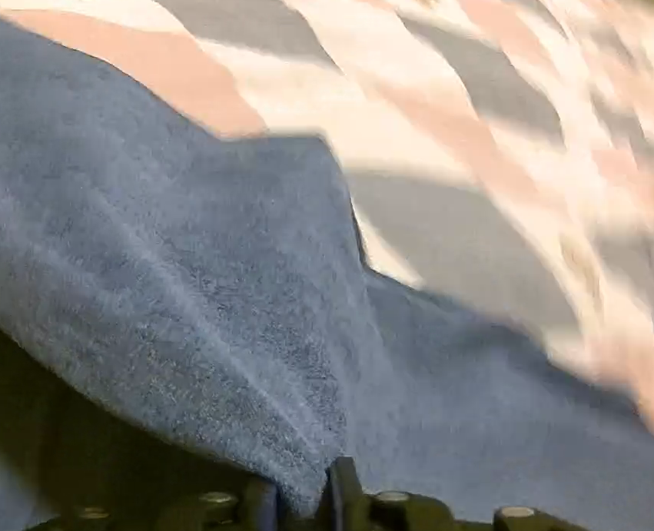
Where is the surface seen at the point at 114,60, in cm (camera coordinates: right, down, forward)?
(-11.5, -11.7, 29.0)

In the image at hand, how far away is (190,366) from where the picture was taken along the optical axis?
0.131m

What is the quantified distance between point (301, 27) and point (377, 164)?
125 millimetres

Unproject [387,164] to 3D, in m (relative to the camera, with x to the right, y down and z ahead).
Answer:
(0.035, -0.060, 0.333)

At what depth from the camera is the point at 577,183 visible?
0.427 meters

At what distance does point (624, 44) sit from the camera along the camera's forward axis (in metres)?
0.663

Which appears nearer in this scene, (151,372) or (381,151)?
(151,372)

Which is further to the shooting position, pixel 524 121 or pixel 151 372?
pixel 524 121

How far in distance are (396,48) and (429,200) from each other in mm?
146

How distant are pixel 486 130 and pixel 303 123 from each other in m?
0.150

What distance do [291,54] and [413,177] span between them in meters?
0.113

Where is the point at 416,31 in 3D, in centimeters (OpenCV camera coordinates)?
(7.2, -19.2, 43.6)

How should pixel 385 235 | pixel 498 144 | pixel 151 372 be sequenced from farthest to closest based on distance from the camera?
pixel 498 144 > pixel 385 235 > pixel 151 372

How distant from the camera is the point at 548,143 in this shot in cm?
43.6

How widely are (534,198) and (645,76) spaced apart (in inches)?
16.69

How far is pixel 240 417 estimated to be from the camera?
0.129 m

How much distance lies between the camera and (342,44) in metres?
0.383

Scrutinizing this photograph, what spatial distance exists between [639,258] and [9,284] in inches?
17.50

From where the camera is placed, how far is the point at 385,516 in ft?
0.333

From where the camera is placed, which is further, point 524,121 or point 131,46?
point 524,121

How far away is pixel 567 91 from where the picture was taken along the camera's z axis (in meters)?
0.507

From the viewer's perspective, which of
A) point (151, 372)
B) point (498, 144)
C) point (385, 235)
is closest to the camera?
point (151, 372)

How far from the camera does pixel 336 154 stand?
320mm
